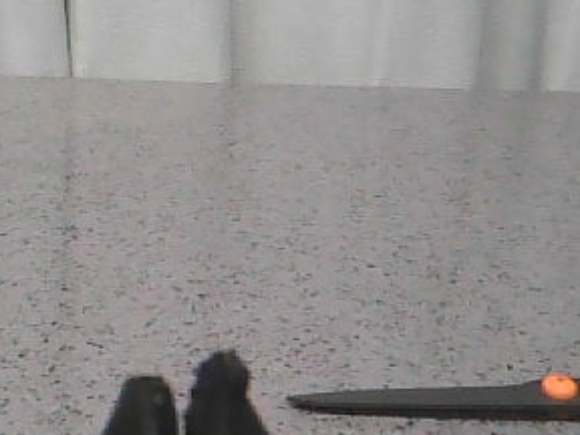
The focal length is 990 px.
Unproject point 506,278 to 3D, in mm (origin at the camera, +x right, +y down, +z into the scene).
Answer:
(83, 23, 401)

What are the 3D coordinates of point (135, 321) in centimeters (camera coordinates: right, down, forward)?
(-5.4, 3.7, 34.7)

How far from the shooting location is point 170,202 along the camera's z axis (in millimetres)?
450

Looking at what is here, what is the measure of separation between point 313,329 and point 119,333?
2.66 inches

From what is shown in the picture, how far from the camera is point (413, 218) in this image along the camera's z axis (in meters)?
0.450

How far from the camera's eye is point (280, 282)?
38.3 cm

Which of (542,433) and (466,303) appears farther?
(466,303)

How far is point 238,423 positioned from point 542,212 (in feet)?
1.266

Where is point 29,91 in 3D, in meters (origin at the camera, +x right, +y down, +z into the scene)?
(-0.160, -0.077, 0.596)

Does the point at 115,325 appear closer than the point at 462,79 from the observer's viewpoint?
Yes

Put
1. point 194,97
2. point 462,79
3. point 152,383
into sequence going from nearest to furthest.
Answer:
1. point 152,383
2. point 194,97
3. point 462,79

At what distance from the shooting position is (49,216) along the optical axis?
0.427 metres

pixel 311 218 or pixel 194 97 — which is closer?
pixel 311 218

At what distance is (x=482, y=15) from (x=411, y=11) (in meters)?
0.049

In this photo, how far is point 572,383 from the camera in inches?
12.41

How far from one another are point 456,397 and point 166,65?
0.373 m

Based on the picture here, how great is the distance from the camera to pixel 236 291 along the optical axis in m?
0.374

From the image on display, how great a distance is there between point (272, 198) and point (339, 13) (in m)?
0.209

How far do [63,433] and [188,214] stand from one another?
0.168 meters

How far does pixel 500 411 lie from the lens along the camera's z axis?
1.018 feet

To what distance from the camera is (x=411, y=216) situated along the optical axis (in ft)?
1.484

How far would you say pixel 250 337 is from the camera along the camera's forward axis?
343 millimetres

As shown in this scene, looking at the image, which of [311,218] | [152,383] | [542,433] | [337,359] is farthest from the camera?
[311,218]
